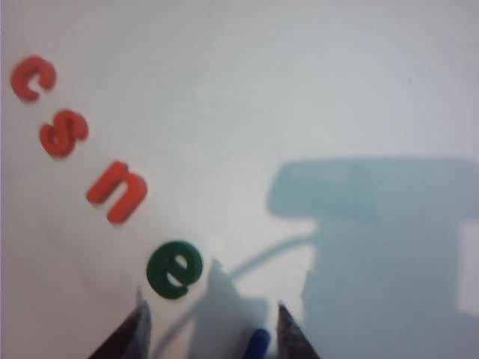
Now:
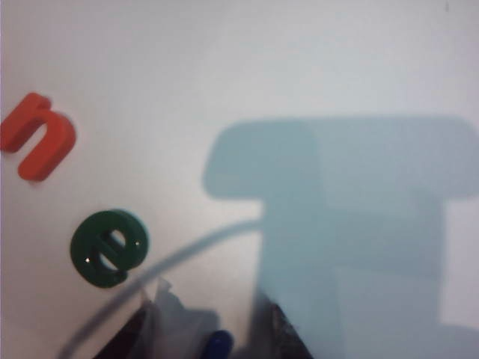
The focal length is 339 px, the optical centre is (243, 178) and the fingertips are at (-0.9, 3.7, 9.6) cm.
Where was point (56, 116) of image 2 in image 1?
[133, 175]
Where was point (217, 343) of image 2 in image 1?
[259, 339]
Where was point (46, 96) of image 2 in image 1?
[125, 161]
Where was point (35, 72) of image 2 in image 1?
[116, 145]
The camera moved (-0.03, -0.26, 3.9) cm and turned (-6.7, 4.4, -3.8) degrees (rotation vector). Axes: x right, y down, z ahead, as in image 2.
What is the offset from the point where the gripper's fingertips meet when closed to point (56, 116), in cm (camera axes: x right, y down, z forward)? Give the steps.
Same point in image 1: (133, 175)
Lens distortion: small
With the camera's turn undone = (133, 175) rotated by (6.7, -4.4, 3.8) degrees = (104, 126)
Shift in x = 104 − 56 = 48 px
Pixels from centre = 104 − 243 = -139 px
Depth = (focal length × move right − pixels from centre × move ahead) ÷ shift = (339 × (-0.03) − (-139) × 3.9) ÷ 48 = (-10.17 − (-542.1)) ÷ 48 = 531.93 ÷ 48 = 11.1 cm
Right of the camera = (x − centre x) × depth ÷ focal length = (56 − 243) × 11.1 ÷ 339 = -6.1 cm
Down from the camera = (y − centre y) × depth ÷ focal length = (116 − 178) × 11.1 ÷ 339 = -2.0 cm
Offset = (right, down, depth) − fingertips = (-6.1, -2.0, 11.1) − (-0.9, 3.7, 9.6) = (-5.2, -5.7, 1.5) cm
Between the fingers? no
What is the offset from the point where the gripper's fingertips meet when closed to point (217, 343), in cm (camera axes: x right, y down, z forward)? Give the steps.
Same point in image 1: (259, 339)
Lens distortion: small
With the camera's turn undone = (259, 339) rotated by (6.7, -4.4, 3.8) degrees = (224, 293)
Shift in y = 293 − 343 = -50 px
Pixels from centre = 293 − 178 = 115 px
Depth = (focal length × move down − pixels from centre × move ahead) ÷ shift = (339 × (-0.26) − 115 × 3.9) ÷ (-50) = (-88.14 − 448.5) ÷ (-50) = -536.64 ÷ (-50) = 10.7 cm
Right of the camera = (x − centre x) × depth ÷ focal length = (217 − 243) × 10.7 ÷ 339 = -0.8 cm
Down from the camera = (y − centre y) × depth ÷ focal length = (343 − 178) × 10.7 ÷ 339 = 5.2 cm
Offset = (right, down, depth) − fingertips = (-0.8, 5.2, 10.7) − (-0.9, 3.7, 9.6) = (0.1, 1.5, 1.1) cm
Between the fingers? no
